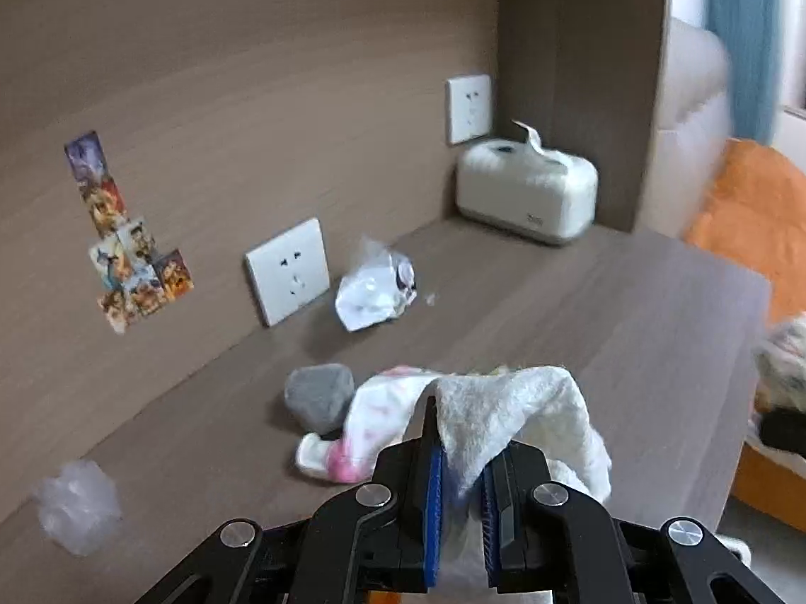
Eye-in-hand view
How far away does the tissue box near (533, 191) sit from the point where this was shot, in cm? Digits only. 49.5
